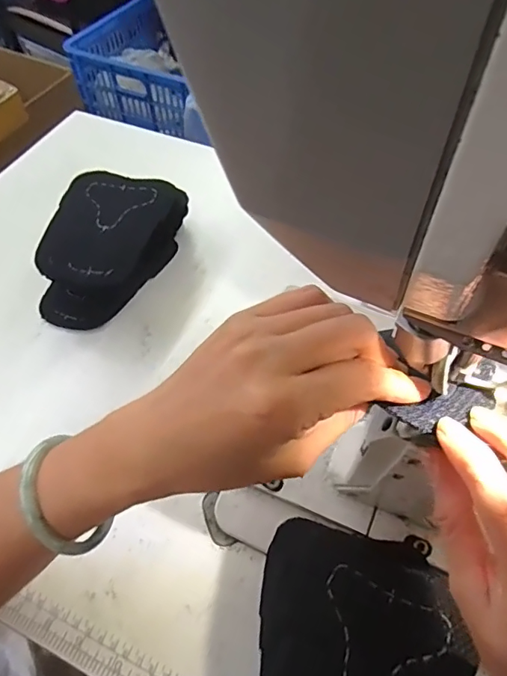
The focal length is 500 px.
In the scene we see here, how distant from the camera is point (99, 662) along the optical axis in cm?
32.5

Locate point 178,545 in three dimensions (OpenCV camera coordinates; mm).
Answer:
(-56, 153, 367)

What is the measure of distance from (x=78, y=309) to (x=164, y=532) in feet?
0.75

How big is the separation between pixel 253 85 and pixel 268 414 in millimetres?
104

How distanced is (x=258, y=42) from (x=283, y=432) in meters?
0.12

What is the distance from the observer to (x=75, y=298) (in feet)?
1.60

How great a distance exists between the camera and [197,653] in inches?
12.92

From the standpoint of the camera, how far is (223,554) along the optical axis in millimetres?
363

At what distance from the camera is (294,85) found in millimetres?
137

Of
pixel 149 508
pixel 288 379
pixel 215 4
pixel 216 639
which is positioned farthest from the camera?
pixel 149 508

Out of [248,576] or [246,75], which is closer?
[246,75]

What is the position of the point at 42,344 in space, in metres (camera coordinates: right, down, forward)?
(-0.202, 0.006, 0.474)

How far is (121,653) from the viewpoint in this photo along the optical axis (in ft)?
1.08

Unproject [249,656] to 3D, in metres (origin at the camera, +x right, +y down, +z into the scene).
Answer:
(-0.003, 0.209, 0.326)

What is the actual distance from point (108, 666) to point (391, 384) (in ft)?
0.90

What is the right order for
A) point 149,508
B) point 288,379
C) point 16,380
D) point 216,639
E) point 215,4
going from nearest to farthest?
1. point 215,4
2. point 288,379
3. point 216,639
4. point 149,508
5. point 16,380

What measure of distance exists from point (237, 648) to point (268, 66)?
0.34 meters

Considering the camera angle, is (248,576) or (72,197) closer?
(248,576)

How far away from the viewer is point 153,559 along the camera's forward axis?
0.36 m

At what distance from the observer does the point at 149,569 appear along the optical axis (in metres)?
0.36

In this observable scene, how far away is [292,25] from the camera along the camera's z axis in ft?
0.42

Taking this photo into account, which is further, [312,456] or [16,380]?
[16,380]
